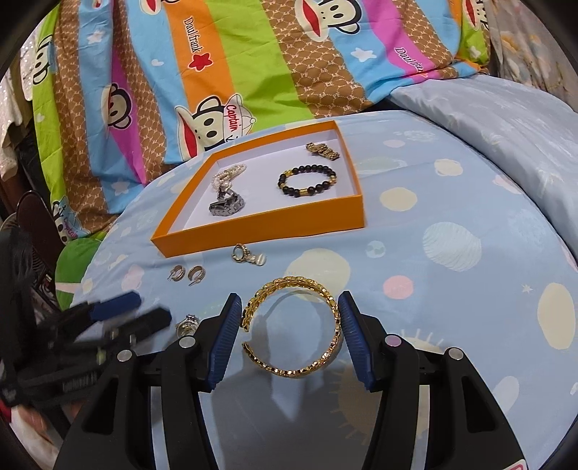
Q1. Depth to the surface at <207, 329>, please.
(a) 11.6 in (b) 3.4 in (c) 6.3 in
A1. (b)

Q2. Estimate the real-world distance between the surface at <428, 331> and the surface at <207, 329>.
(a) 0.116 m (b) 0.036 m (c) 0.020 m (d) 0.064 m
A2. (a)

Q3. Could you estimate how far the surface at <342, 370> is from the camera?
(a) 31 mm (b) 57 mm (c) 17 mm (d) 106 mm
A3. (d)

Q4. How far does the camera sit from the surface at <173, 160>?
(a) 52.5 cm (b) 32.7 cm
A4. (a)

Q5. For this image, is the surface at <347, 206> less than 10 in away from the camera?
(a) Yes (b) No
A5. (a)

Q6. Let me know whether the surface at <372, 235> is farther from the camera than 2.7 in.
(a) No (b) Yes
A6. (b)

